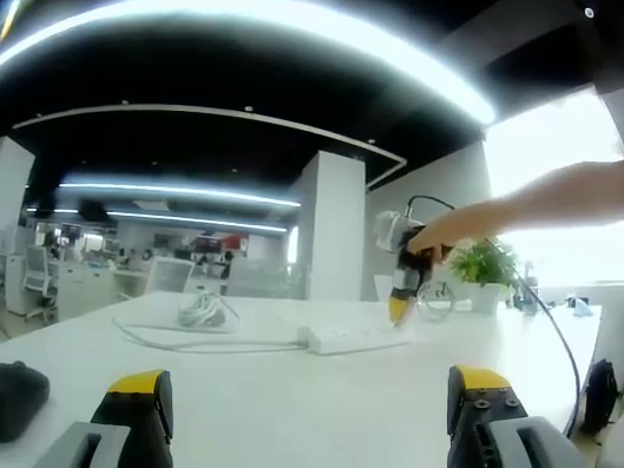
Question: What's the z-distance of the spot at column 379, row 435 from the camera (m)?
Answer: 0.134 meters

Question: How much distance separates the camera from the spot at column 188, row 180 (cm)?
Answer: 413.4 centimeters

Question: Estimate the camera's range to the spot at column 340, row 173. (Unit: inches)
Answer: 132.9 inches

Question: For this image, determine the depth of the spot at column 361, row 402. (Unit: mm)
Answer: 189 millimeters

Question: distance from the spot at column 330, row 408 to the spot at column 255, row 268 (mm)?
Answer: 1208 millimeters

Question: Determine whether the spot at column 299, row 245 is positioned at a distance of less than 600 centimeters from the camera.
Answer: yes

